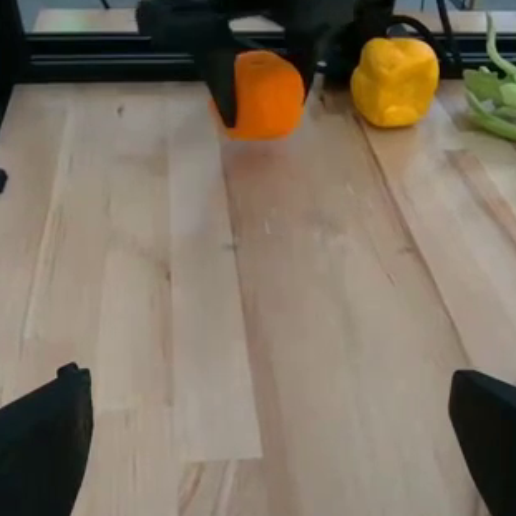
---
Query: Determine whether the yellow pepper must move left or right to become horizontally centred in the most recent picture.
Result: left
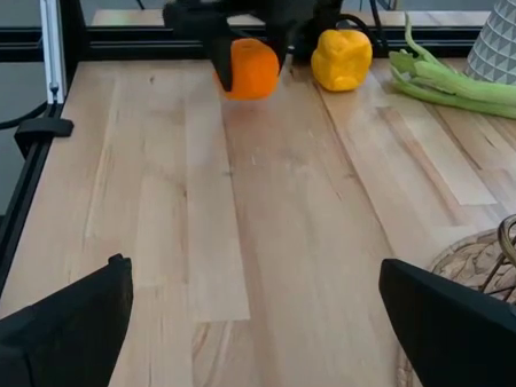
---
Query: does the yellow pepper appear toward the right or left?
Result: right
